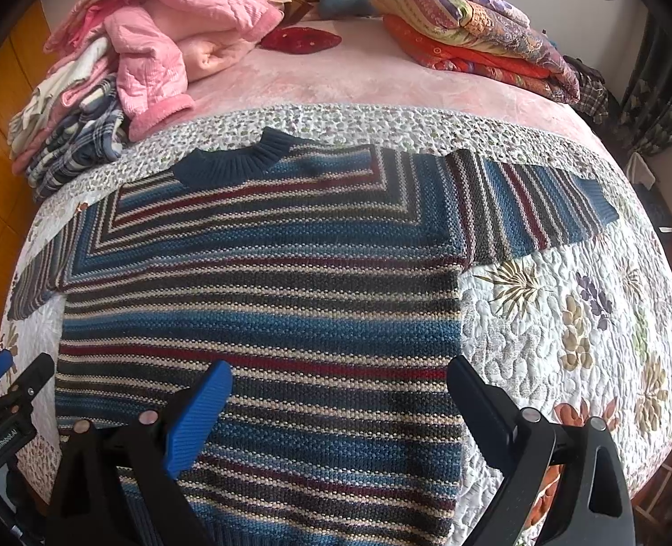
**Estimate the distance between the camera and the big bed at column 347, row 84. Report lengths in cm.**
The big bed at column 347, row 84 appears at a camera distance of 45.3 centimetres.

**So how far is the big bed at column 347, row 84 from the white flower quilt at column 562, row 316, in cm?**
Straight-line distance, the big bed at column 347, row 84 to the white flower quilt at column 562, row 316: 53.5 centimetres.

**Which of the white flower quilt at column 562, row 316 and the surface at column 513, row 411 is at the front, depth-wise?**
For the white flower quilt at column 562, row 316 versus the surface at column 513, row 411, closer to the camera is the surface at column 513, row 411.

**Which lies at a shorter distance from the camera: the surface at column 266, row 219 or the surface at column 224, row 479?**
Between the surface at column 266, row 219 and the surface at column 224, row 479, the lens is nearest to the surface at column 224, row 479.

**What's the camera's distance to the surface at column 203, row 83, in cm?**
Relative to the camera, the surface at column 203, row 83 sits at a depth of 51.3 centimetres.

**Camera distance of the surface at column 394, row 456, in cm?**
The scene depth at the surface at column 394, row 456 is 18.2 centimetres.

